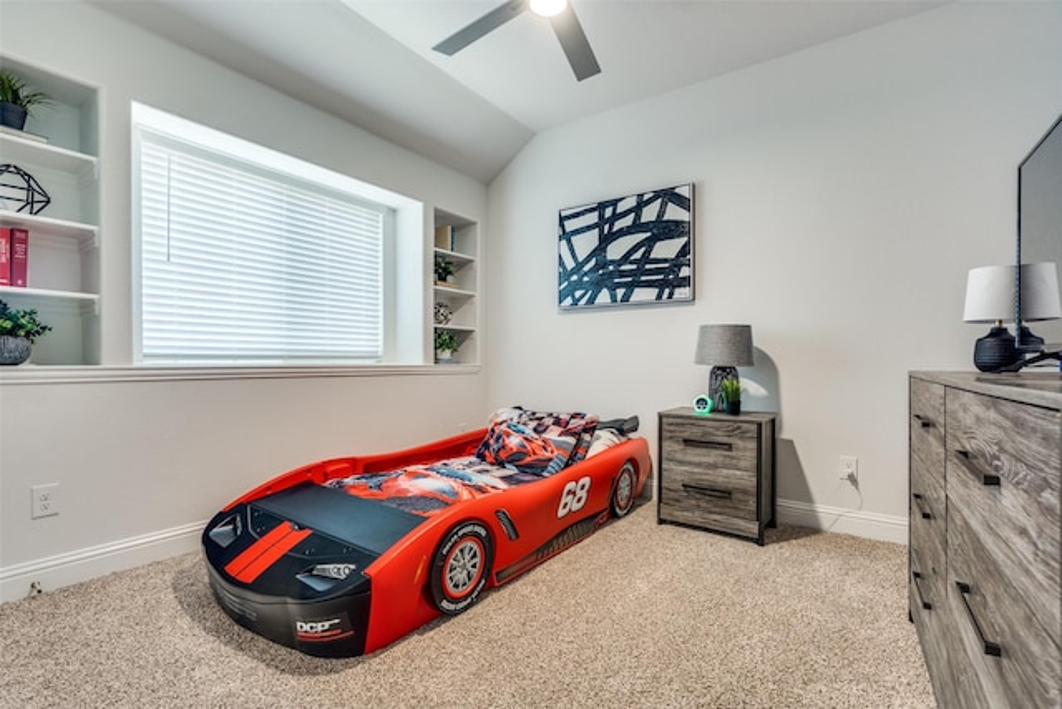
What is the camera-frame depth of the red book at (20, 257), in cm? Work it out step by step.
Edges: (19, 227), (19, 287)
True span across the view ≈ 22.5 cm
Apparent span = 287 - 227 = 60 px
Focal length ≈ 480 px
Distance from the camera = focal length * true span / apparent span = 480 * 22.5 / 60 = 180.0 cm
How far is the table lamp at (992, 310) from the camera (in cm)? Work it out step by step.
Edges: (987, 266), (993, 372)
True span across the view ≈ 34.8 cm
Apparent span = sqrt((993 - 987)^2 + (372 - 266)^2) = 106 px
Distance from the camera = focal length * true span / apparent span = 480 * 34.8 / 106 = 157.6 cm
